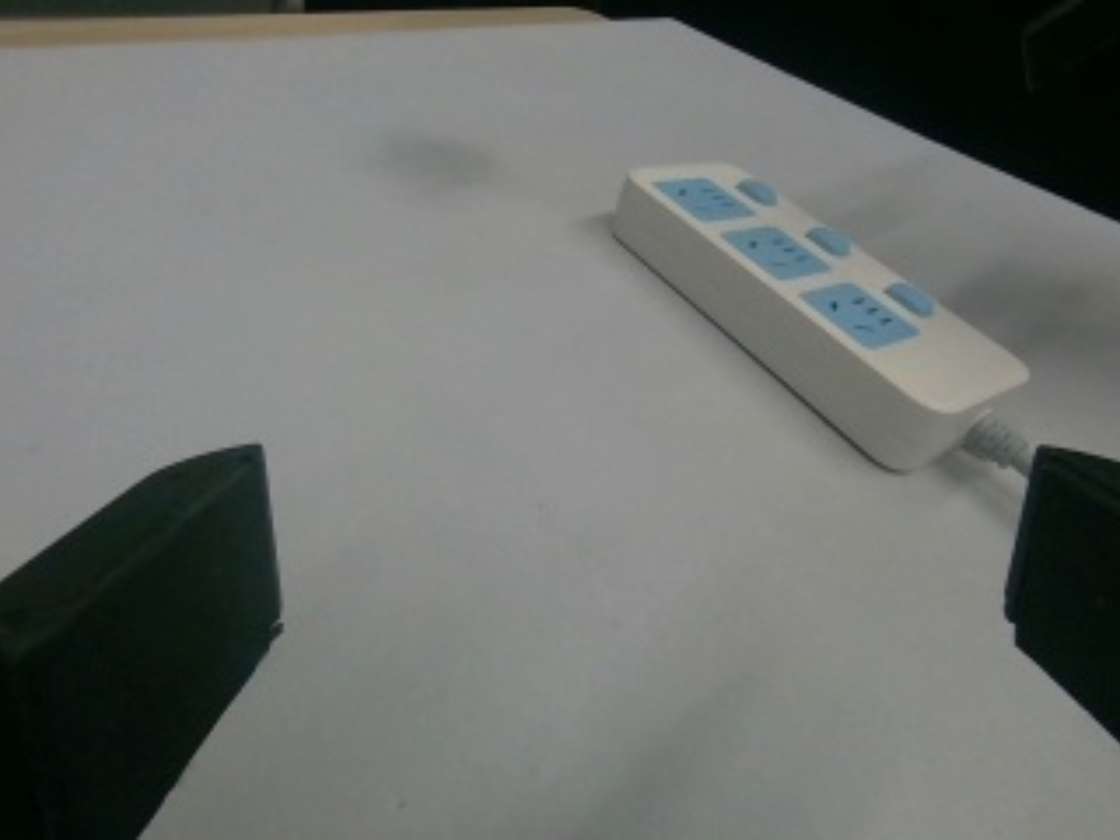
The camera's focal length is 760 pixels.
Operator: The strip at (813,302) — real length, in centimetres?
Robot: 16.2
Operator: Report the depth value at the strip at (813,302). Report lengths in centimetres.
Robot: 27.0
